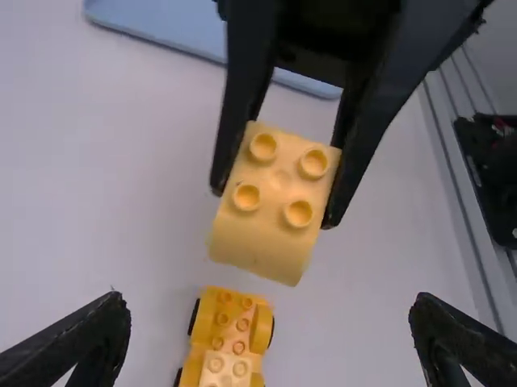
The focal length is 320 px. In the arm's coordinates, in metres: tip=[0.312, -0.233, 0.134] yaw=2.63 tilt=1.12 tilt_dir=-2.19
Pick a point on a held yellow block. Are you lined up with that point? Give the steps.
Held yellow block: pixel (271, 201)
Spot straight below the gripper: (226, 374)
Error right in the image ~ -0.003 m
Error up in the image ~ 0.025 m
Image right, in the arm's axes = (cos(yaw), sin(yaw)) = (cos(2.63), sin(2.63)) = (-0.872, 0.490)
Image up, in the arm's axes = (-sin(yaw), cos(yaw)) = (-0.490, -0.872)
Move = error right * image right + error up * image up = -0.003 * (-0.872, 0.490) + 0.025 * (-0.490, -0.872) = (-0.010, -0.023) m
Target = tip + move = (0.312, -0.233) + (-0.010, -0.023) = (0.302, -0.256) m
Length of the move = sqrt((-0.010)**2 + (-0.023)**2) = 0.025 m
Lined up (within 0.02 m)? 0.025 >= 0.02, so no
